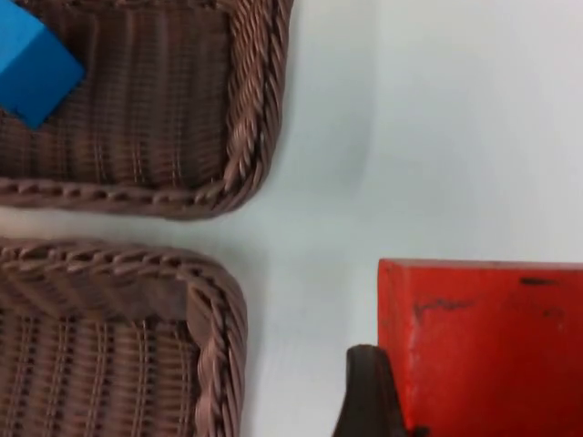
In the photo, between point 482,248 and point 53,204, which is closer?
point 53,204

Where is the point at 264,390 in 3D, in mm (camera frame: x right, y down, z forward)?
(-14, 86, 308)

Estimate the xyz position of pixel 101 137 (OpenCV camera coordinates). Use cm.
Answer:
(-11.4, -5.8, 33.8)

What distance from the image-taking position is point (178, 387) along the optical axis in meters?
0.30

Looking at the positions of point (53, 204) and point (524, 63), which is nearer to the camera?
point (53, 204)

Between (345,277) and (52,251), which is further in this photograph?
(345,277)

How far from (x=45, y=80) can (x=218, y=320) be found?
0.591 ft

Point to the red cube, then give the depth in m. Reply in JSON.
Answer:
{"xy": [483, 346], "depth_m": 0.085}

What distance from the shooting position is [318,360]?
31.0cm

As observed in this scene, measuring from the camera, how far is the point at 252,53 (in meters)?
0.31

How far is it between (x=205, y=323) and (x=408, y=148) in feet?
0.54

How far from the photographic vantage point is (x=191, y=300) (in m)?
0.27

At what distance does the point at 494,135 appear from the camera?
0.33m

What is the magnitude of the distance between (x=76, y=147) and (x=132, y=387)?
0.15 m

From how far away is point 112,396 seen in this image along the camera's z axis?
300mm

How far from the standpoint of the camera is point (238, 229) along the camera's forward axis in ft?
1.10

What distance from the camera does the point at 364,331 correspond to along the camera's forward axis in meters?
0.31

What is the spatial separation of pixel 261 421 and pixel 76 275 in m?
0.12
